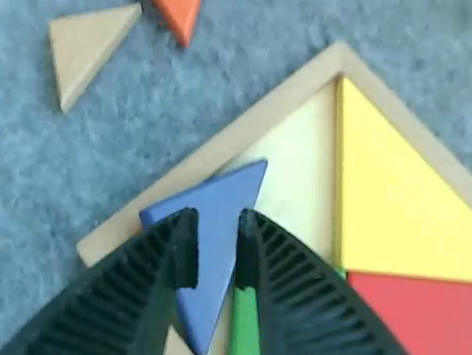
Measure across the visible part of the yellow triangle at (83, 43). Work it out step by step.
Real size: about 2.5 cm
Endpoints: (53, 20), (105, 60)
Size in pixels = sqrt((105 - 53)^2 + (60 - 20)^2) = 66 px
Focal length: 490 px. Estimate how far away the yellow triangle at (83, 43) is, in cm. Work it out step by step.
Distance = focal length * real size / size in pixels = 490 * 2.5 / 66 = 18.6 cm
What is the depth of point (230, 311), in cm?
16.1
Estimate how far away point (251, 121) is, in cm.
18.2
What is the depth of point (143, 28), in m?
0.199
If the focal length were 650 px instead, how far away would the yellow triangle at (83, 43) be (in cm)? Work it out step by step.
Distance = focal length * real size / size in pixels = 650 * 2.5 / 66 = 24.6 cm
